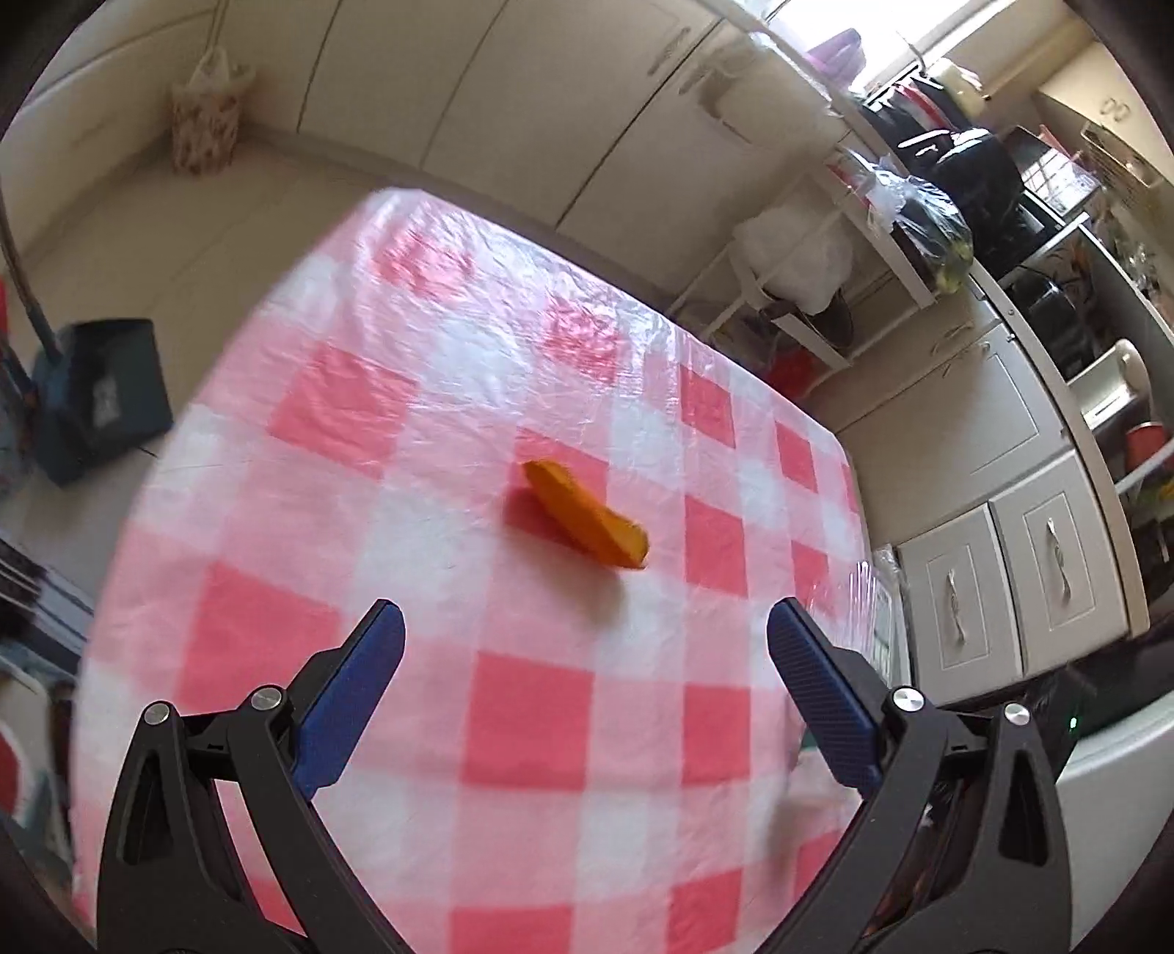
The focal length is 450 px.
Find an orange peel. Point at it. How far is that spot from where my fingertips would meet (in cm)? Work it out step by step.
Where the fingertips would meet: at (583, 593), depth ~ 13.1 cm
Orange peel: at (588, 523), depth ~ 20.0 cm
Forward = object depth - fingertip depth = 20.0 - 13.1 = 6.9 cm
Right of the fingertips ~ 0.2 cm
Down from the fingertips ~ -1.3 cm
Straight-line distance = sqrt(forward**2 + right**2 + down**2) = sqrt(6.9**2 + 0.2**2 + (-1.3)**2) = 7.0 cm
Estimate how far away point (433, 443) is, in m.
0.193
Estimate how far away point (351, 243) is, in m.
0.211
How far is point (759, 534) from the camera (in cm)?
29.1
